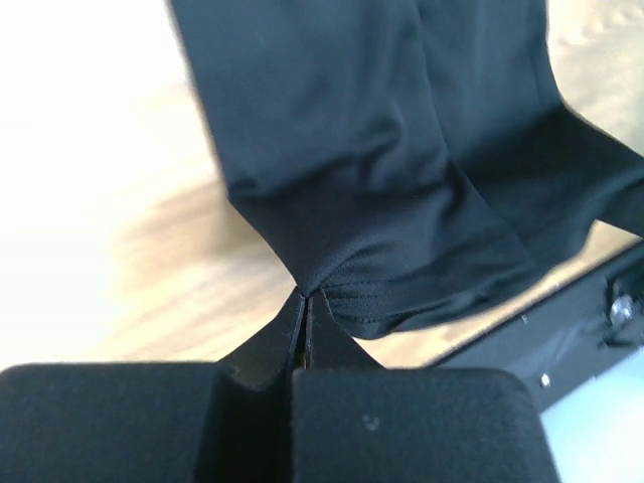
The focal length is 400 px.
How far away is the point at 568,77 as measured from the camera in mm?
257

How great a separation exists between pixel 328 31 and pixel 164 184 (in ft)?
0.344

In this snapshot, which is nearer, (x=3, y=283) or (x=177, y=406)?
(x=177, y=406)

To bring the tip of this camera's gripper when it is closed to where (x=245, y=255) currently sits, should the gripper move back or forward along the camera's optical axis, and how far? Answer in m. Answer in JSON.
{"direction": "forward", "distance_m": 0.057}

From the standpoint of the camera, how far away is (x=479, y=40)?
216 millimetres

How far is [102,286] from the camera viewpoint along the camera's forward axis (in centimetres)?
18.3

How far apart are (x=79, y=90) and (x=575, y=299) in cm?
38.2

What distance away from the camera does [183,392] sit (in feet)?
0.105

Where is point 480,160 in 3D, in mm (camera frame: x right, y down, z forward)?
(93, -51, 235)

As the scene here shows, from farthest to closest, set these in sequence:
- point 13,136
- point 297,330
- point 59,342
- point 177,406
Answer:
point 59,342 > point 13,136 > point 297,330 > point 177,406

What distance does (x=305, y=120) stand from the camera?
0.633 ft

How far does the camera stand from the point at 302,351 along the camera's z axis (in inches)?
3.73

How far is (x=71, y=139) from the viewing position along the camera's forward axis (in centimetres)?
16.0

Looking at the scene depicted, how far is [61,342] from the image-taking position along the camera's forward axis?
0.184 m

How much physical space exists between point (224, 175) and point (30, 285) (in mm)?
97

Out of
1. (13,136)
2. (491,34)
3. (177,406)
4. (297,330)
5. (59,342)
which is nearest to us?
(177,406)

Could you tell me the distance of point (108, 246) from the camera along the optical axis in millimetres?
178

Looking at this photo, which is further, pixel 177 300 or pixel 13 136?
pixel 177 300

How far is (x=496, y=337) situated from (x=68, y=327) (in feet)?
0.956

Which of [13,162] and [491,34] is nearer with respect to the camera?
[13,162]

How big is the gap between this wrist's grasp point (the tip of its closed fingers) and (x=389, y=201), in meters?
0.075

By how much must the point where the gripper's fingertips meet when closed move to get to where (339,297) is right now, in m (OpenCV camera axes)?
(0.013, 0.002, 0.015)

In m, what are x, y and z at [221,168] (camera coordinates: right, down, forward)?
(-0.049, -0.037, 0.187)

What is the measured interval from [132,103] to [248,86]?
0.050 metres

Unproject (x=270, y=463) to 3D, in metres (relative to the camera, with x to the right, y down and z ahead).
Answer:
(-0.009, 0.035, 0.063)

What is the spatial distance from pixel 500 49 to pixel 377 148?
98 mm

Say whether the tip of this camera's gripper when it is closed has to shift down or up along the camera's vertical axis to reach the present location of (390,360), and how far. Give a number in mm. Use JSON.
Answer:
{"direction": "down", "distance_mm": 61}
